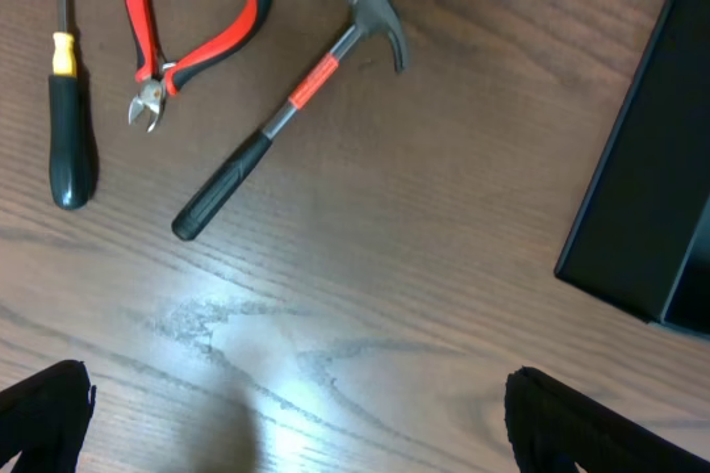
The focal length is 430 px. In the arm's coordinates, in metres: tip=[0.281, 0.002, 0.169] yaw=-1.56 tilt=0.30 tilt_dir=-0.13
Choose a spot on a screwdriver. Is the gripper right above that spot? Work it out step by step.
Screwdriver: pixel (70, 166)
Where the gripper would land: (286, 244)
Gap right in the picture ≈ -0.125 m
Gap up in the picture ≈ 0.049 m
Picture right, in the arm's axes = (cos(yaw), sin(yaw)) = (cos(-1.56), sin(-1.56)) = (0.011, -1.000)
Picture up, in the arm's axes = (-sin(yaw), cos(yaw)) = (1.000, 0.011)
Move = gap right × picture right + gap up × picture up = -0.125 × (0.011, -1.000) + 0.049 × (1.000, 0.011) = (0.048, 0.126) m
Goal = tip + move = (0.281, 0.002) + (0.048, 0.126) = (0.329, 0.128) m
Distance to move = √(0.048² + 0.126²) = 0.135 m
Lined up (within 0.02 m)? 0.135 ≥ 0.02, so no
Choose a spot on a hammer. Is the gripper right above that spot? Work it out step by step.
Hammer: pixel (368, 24)
Where the gripper would land: (286, 244)
Gap right in the picture ≈ 0.046 m
Gap up in the picture ≈ 0.130 m
Picture right, in the arm's axes = (cos(yaw), sin(yaw)) = (cos(-1.56), sin(-1.56)) = (0.011, -1.000)
Picture up, in the arm's axes = (-sin(yaw), cos(yaw)) = (1.000, 0.011)
Move = gap right × picture right + gap up × picture up = 0.046 × (0.011, -1.000) + 0.130 × (1.000, 0.011) = (0.131, -0.045) m
Goal = tip + move = (0.281, 0.002) + (0.131, -0.045) = (0.412, -0.043) m
Distance to move = √(0.131² + (-0.045)²) = 0.139 m
Lined up (within 0.02 m)? 0.139 ≥ 0.02, so no
